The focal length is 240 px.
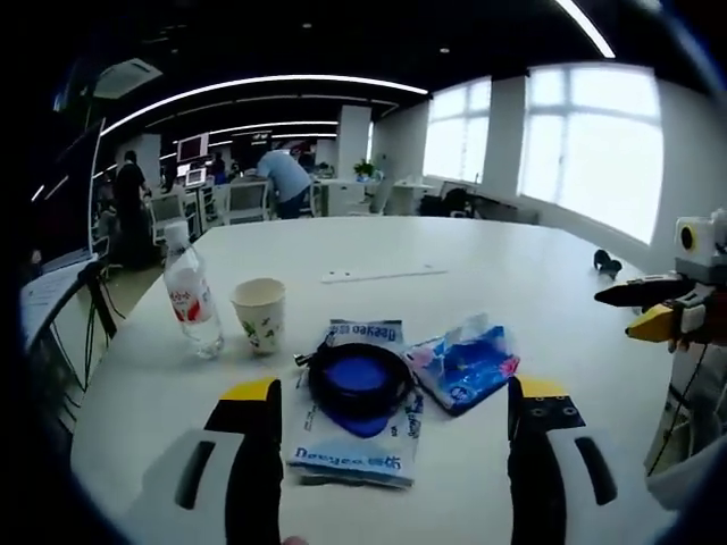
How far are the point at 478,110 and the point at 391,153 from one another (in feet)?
9.903

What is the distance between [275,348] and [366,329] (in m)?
0.124

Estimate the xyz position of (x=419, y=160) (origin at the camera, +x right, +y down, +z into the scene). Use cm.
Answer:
(63.5, -238.0, 435.4)

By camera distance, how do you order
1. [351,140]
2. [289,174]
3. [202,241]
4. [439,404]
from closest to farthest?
1. [439,404]
2. [202,241]
3. [289,174]
4. [351,140]

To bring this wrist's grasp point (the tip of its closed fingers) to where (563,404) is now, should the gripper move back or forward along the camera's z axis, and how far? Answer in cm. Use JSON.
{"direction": "back", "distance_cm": 5.7}

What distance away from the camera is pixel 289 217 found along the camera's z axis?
8.142 ft

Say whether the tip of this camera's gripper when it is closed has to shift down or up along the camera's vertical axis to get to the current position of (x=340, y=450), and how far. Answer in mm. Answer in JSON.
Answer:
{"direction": "down", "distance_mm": 101}

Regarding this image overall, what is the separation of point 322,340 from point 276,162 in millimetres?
2435

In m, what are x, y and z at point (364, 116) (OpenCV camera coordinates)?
(-0.581, -3.988, 4.861)

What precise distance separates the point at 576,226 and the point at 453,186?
1567mm

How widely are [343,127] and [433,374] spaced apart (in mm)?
5998

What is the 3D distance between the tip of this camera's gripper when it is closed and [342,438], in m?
0.122

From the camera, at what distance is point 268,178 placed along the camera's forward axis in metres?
2.070

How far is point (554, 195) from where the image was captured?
78.85 inches

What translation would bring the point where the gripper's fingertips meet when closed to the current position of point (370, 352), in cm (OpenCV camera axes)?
(-1.8, 3.7, 15.7)

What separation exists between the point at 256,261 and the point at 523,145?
2972mm

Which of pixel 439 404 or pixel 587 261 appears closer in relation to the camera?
pixel 439 404

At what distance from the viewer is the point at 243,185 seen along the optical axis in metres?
1.899

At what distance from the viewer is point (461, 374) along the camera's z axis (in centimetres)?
25.6

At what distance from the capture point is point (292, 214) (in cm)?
246.7

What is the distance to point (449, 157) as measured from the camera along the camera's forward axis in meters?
3.605

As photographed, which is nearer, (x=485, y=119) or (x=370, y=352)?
(x=370, y=352)

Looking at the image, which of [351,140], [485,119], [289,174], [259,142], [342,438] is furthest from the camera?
[351,140]

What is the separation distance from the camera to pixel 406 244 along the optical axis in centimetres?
71.7

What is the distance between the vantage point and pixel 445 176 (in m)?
3.778

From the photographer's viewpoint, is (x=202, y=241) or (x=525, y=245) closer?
(x=202, y=241)

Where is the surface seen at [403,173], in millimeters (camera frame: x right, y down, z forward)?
(354, -2368, 4958)
